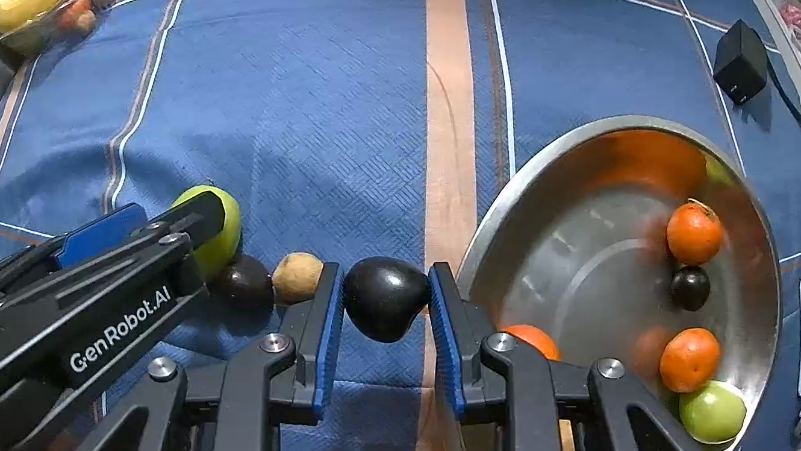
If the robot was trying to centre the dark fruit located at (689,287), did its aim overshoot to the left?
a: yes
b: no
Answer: a
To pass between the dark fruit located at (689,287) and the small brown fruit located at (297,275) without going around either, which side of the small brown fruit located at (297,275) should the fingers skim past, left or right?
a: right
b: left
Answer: a
